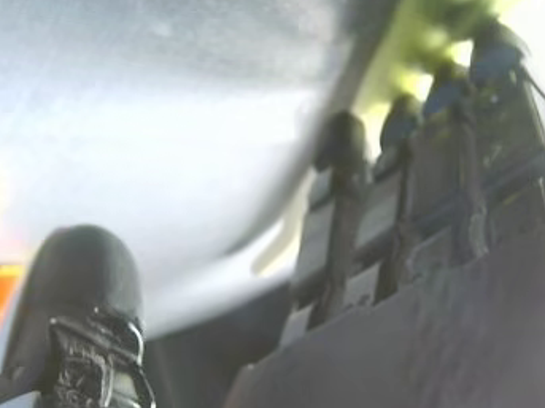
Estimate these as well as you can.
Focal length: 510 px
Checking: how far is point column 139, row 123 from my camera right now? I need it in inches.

The depth is 7.0 in.

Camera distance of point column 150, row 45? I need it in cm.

About 14.1 cm from the camera.

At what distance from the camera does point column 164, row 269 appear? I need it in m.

I'd say 0.401 m.

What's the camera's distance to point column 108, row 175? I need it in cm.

Looks like 20.9 cm.

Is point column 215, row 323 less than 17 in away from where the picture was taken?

No

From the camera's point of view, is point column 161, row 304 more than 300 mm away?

Yes

